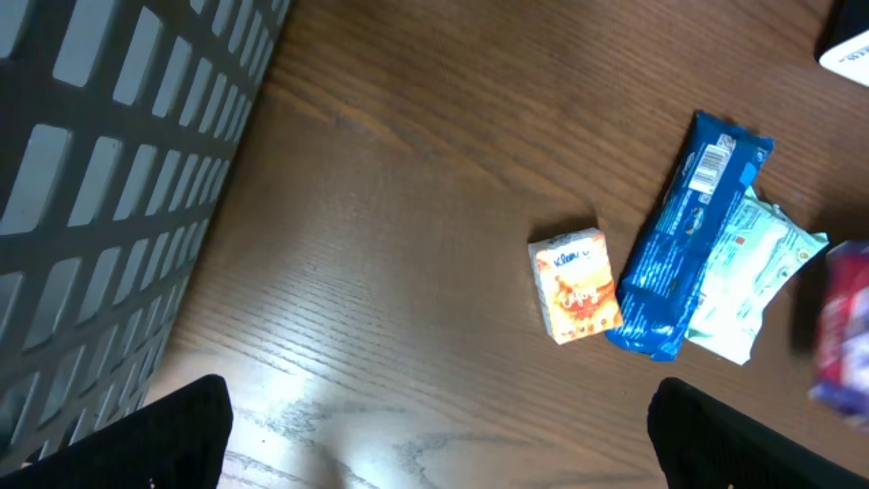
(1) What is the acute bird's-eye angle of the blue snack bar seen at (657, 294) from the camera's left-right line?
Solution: about 68°
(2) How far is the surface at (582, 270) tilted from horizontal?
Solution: about 3°
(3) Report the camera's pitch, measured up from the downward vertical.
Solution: about 9°
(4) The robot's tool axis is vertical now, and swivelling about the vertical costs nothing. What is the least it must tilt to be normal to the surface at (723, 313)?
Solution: about 22°
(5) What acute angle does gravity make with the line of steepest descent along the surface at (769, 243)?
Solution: about 76°
